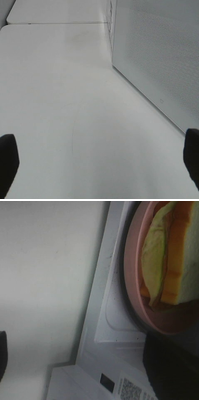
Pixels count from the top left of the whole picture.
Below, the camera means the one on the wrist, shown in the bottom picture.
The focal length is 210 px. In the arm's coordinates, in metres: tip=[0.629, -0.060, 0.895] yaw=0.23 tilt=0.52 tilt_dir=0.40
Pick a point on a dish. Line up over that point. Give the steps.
Dish: at (133, 288)
Spot straight below the gripper: (11, 288)
Gap right in the image: about 0.125 m
Gap up in the image: about 0.002 m
Image right, in the arm's axes = (cos(yaw), sin(yaw)) = (cos(0.23), sin(0.23)) = (0.974, 0.228)
Image up, in the arm's axes = (-sin(yaw), cos(yaw)) = (-0.228, 0.974)
Move = gap right * image right + gap up * image up = 0.125 * (0.974, 0.228) + 0.002 * (-0.228, 0.974) = (0.121, 0.030) m
New position = tip + move = (0.629, -0.060) + (0.121, 0.030) = (0.750, -0.030) m
Distance to move = sqrt(0.121^2 + 0.030^2) = 0.125 m
Lined up already (within 0.02 m)? 0.125 >= 0.02, so no
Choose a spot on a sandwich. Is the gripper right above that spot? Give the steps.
Sandwich: at (178, 250)
Spot straight below the gripper: (11, 288)
Gap right in the image: about 0.195 m
Gap up in the image: about 0.043 m
Image right, in the arm's axes = (cos(yaw), sin(yaw)) = (cos(0.23), sin(0.23)) = (0.974, 0.228)
Image up, in the arm's axes = (-sin(yaw), cos(yaw)) = (-0.228, 0.974)
Move = gap right * image right + gap up * image up = 0.195 * (0.974, 0.228) + 0.043 * (-0.228, 0.974) = (0.180, 0.086) m
New position = tip + move = (0.629, -0.060) + (0.180, 0.086) = (0.809, 0.026) m
Distance to move = sqrt(0.180^2 + 0.086^2) = 0.199 m
Lined up (within 0.02 m)? 0.199 >= 0.02, so no
